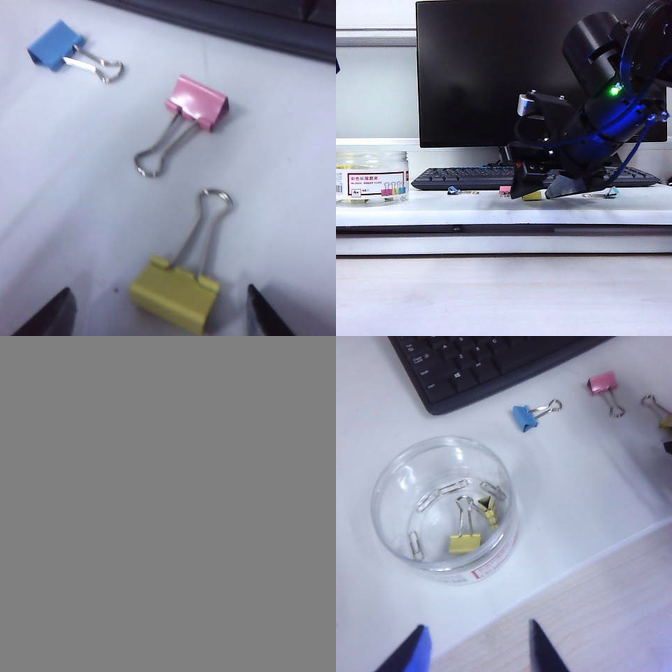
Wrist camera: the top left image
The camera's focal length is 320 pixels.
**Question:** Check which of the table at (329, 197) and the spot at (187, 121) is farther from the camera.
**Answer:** It would be the spot at (187, 121).

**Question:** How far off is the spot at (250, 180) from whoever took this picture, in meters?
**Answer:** The spot at (250, 180) sits about 0.126 m away.

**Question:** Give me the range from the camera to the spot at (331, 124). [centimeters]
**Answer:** It's 13.3 cm away.

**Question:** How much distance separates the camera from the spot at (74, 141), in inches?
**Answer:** Maybe 5.8 in.

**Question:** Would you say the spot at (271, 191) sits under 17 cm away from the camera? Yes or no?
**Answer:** yes

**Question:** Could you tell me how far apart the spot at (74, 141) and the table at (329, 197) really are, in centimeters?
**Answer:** The distance is about 11.0 cm.

